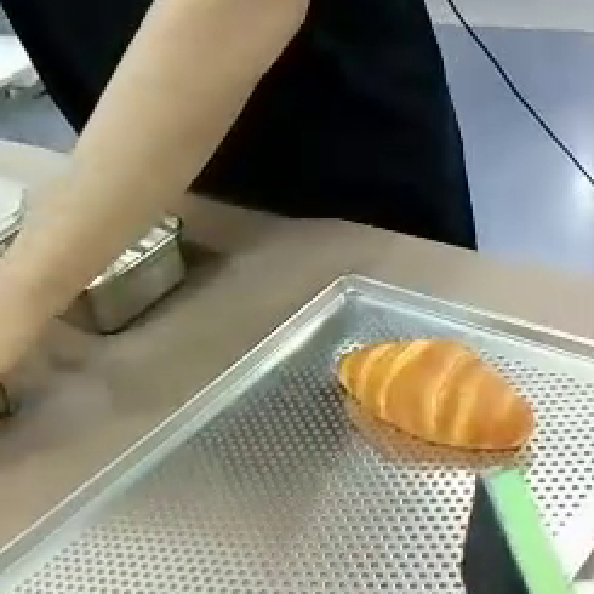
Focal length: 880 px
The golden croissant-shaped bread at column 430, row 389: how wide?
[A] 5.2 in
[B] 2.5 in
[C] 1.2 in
[B] 2.5 in
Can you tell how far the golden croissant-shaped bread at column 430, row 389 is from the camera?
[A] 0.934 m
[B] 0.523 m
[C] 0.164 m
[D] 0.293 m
[B] 0.523 m
